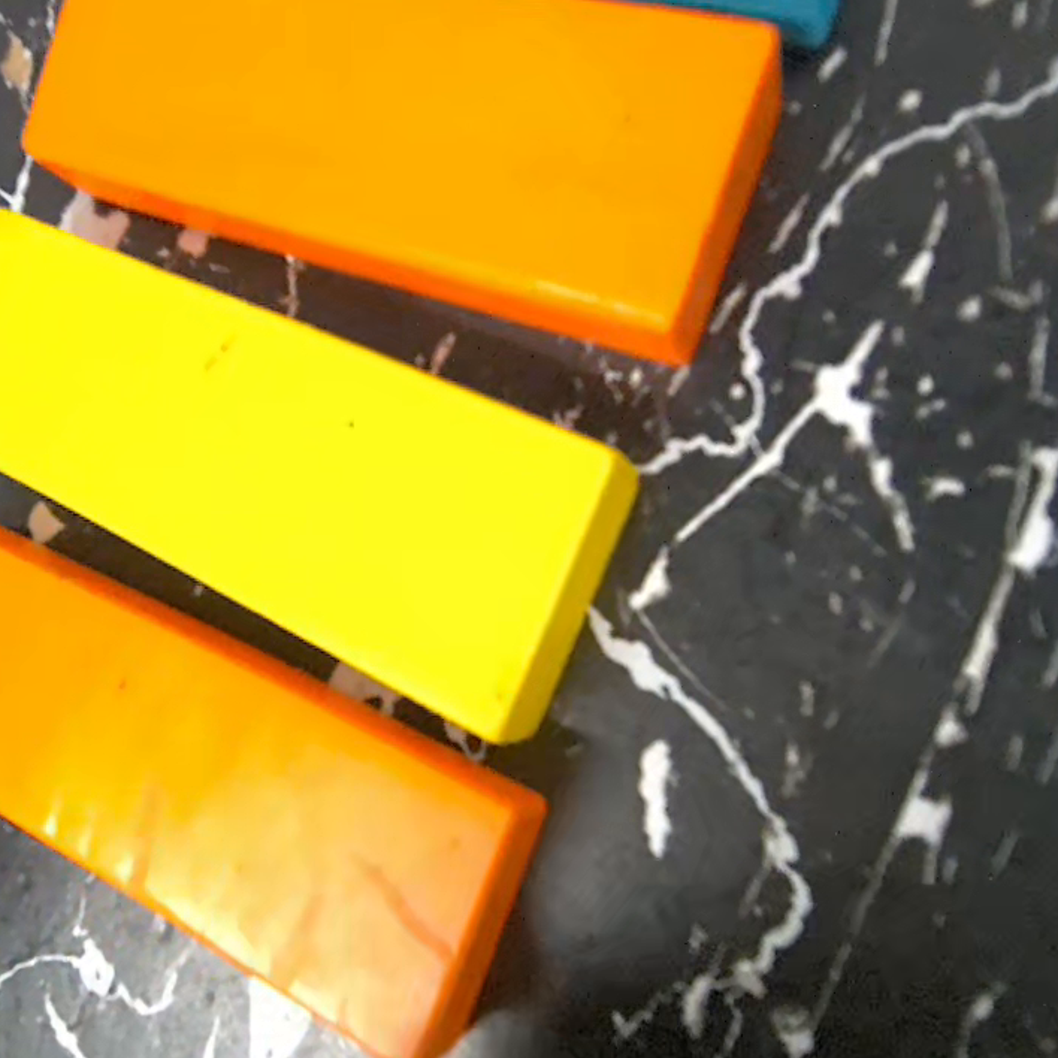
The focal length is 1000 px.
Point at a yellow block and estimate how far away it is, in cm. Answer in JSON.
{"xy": [354, 495], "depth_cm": 10.5}
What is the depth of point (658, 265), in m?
0.10
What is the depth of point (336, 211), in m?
0.11
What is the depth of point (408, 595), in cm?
10.2
